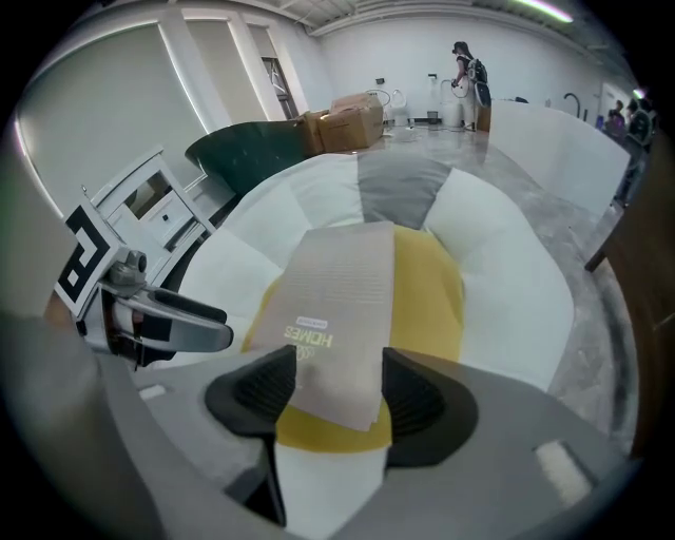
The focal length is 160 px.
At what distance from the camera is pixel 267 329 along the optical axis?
193 millimetres

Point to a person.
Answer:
(463, 64)

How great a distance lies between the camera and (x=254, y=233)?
408 millimetres

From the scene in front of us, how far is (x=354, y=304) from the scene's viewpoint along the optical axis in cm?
17.9

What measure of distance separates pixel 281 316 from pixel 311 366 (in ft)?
0.256

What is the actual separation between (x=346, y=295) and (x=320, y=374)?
0.091 meters

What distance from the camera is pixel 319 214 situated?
40.7cm

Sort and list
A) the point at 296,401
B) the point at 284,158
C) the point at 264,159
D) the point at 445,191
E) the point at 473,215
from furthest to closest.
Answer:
the point at 284,158 → the point at 264,159 → the point at 445,191 → the point at 473,215 → the point at 296,401

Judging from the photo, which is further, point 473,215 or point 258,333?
point 473,215

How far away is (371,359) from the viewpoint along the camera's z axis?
5.41 inches

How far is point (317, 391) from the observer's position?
0.132 m

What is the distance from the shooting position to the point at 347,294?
0.189 meters

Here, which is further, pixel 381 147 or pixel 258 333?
pixel 381 147

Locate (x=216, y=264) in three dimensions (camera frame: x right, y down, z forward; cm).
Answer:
(-32.0, -1.8, 36.3)

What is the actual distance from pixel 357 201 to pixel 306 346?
14.34 inches

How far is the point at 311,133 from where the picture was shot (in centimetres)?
149.7

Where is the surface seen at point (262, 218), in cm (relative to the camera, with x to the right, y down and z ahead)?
(-22.0, -15.1, 42.5)

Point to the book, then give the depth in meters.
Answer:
[339, 295], 0.192 meters

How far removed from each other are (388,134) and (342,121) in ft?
2.742

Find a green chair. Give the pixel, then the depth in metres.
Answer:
(253,142), 0.931 metres
